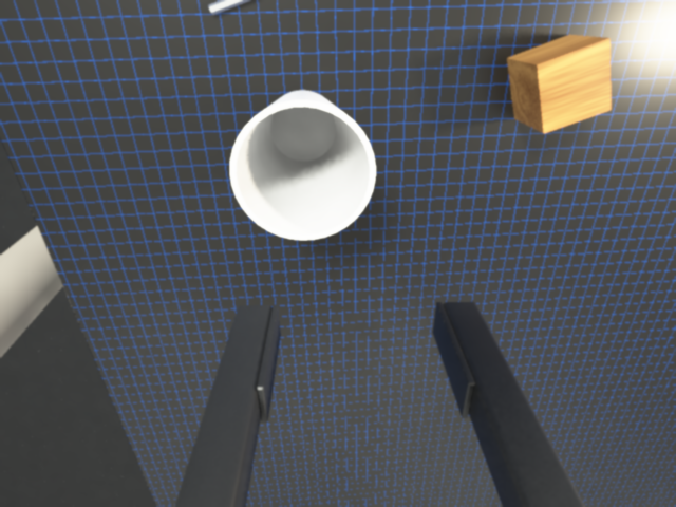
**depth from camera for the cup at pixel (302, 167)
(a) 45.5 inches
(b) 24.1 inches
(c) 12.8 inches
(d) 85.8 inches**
(c)

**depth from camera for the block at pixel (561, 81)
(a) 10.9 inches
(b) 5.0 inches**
(a)

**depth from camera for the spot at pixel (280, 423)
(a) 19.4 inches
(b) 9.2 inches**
(a)

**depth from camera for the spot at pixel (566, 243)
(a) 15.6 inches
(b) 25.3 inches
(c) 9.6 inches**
(a)

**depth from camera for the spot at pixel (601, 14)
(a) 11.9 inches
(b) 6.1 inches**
(a)

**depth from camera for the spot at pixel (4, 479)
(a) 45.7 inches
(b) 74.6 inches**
(b)

